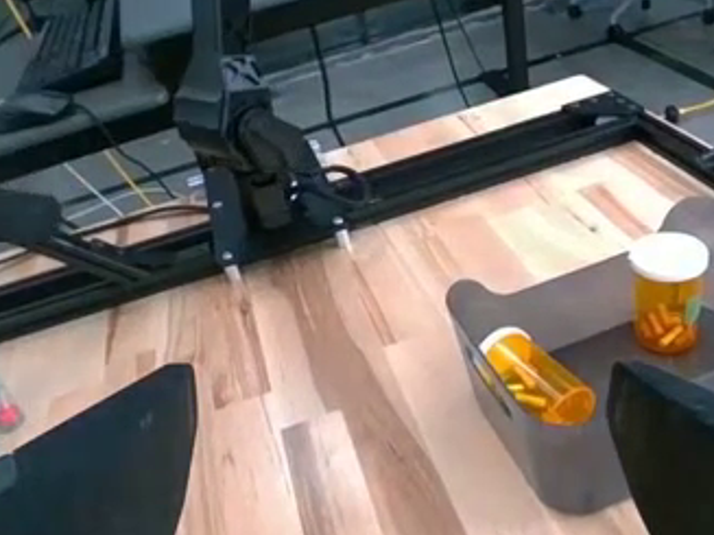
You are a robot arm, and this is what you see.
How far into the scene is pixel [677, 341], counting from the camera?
Approximately 46.4 cm
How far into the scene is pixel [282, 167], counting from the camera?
Approximately 63.9 cm
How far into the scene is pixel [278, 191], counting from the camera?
Approximately 65.4 cm
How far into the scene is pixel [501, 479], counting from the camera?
Approximately 42.0 cm
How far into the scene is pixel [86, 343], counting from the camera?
Approximately 62.3 cm
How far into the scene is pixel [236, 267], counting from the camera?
Approximately 65.1 cm
